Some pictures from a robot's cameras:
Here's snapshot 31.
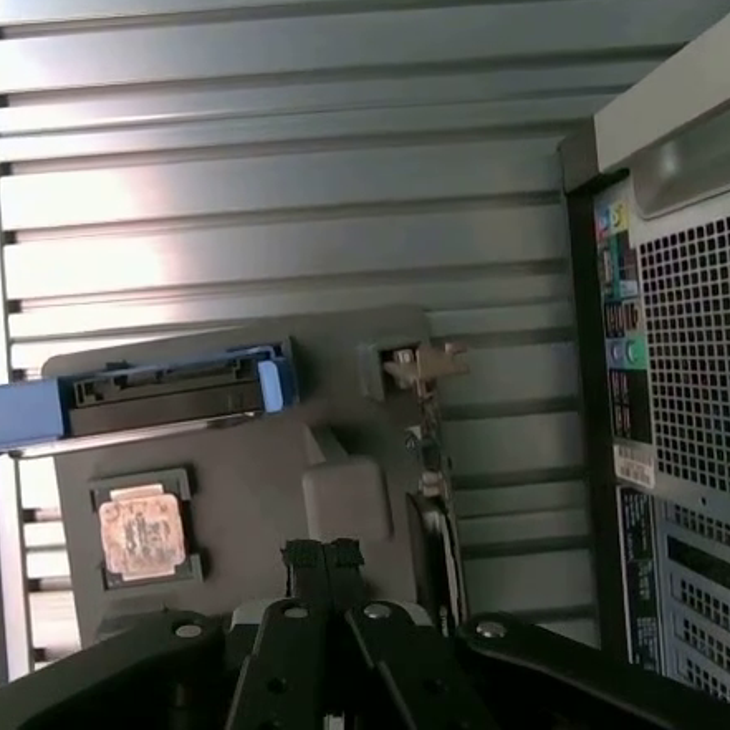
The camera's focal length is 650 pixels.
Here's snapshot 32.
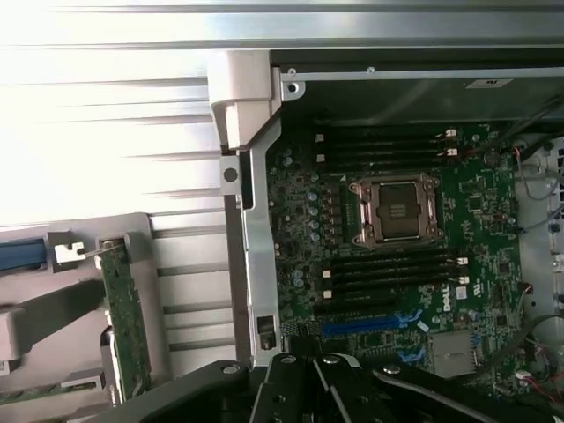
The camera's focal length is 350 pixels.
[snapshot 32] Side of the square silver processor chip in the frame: right.
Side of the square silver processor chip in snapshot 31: left.
